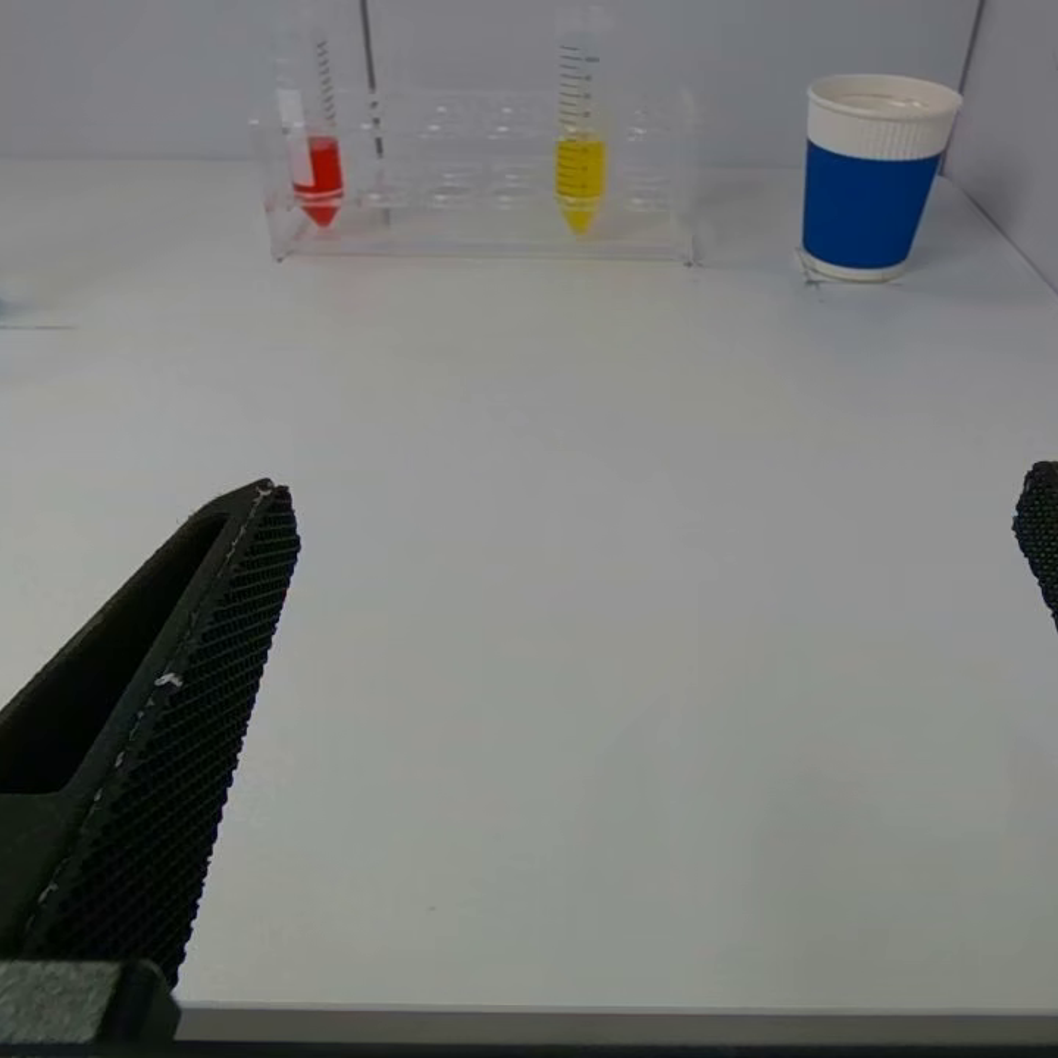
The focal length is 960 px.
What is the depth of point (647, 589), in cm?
32.5
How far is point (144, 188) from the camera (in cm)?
62.8
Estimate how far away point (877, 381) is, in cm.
44.1
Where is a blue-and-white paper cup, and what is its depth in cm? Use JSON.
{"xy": [879, 127], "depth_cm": 46.3}
